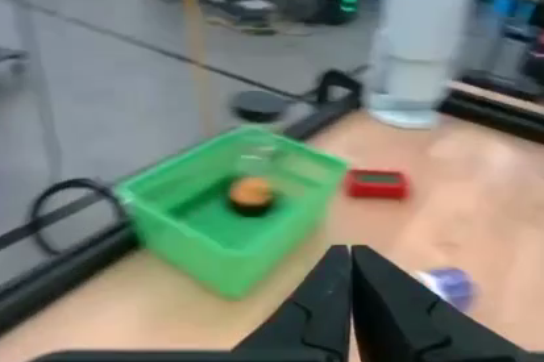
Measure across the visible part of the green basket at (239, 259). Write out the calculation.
True size: about 14.9 cm
Edges: (163, 259), (288, 138)
Apparent size = sqrt((288 - 163)^2 + (259 - 138)^2) = 174 px
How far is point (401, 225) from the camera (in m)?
0.39
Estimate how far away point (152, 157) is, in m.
1.98
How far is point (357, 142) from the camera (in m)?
0.53
